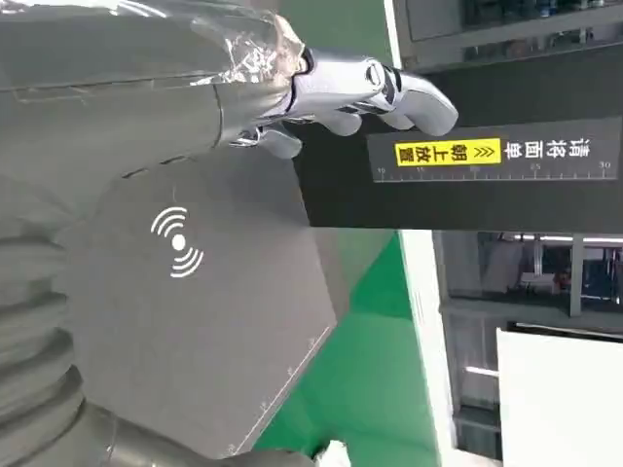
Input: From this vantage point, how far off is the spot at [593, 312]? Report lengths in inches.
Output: 99.6
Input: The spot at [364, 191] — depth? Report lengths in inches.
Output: 16.5
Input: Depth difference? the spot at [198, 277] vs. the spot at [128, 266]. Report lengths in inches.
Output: 2.2
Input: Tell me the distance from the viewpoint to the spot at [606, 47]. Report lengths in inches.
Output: 10.5
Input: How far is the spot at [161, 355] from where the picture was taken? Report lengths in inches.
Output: 12.3
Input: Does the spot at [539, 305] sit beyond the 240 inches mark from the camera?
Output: No.
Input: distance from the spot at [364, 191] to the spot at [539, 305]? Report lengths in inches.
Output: 110.8
